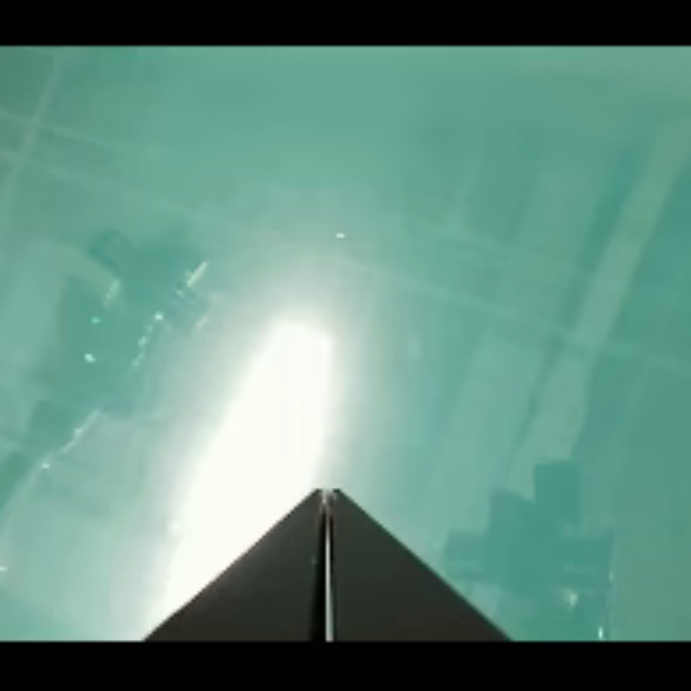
Compute the depth of the spot at (572, 607) in camera coordinates. 36.8 centimeters
Compute the depth of the spot at (650, 451) in camera coordinates. 37.7 centimeters
Compute the depth of the spot at (625, 600) in camera coordinates. 37.0 centimeters
